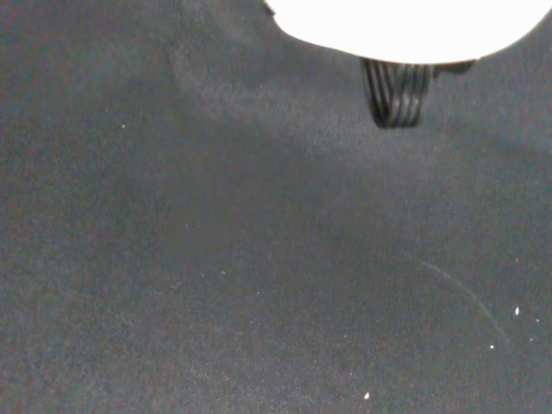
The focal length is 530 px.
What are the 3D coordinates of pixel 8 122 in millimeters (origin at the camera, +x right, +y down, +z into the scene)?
(-90, -28, 176)

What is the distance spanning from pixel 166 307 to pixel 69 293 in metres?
0.032

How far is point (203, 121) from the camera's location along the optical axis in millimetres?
195

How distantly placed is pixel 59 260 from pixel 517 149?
19.2 centimetres

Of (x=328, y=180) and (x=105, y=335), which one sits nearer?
(x=105, y=335)

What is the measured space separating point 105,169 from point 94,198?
0.011m

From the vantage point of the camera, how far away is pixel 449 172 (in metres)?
0.223

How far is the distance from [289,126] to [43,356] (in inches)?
4.64

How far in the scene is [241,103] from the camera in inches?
7.85

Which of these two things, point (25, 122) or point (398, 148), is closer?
point (25, 122)

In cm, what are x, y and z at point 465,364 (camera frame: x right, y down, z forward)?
(7.6, 6.4, 21.7)

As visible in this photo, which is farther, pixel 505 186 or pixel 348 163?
pixel 505 186

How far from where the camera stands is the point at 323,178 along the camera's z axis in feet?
0.677

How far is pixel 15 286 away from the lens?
17.3 centimetres

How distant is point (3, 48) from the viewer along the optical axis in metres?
0.178

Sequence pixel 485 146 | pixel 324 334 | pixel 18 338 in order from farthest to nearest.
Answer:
pixel 485 146
pixel 324 334
pixel 18 338

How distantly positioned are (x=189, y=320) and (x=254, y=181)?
56 mm

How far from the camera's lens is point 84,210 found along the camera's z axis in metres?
0.181

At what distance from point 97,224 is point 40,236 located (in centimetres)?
1.8

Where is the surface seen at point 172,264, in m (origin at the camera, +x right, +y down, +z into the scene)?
(-0.037, 0.020, 0.187)

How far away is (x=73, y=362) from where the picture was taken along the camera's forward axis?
0.576ft

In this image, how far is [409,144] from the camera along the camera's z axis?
0.218 m

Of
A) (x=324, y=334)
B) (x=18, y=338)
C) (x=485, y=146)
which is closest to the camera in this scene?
(x=18, y=338)
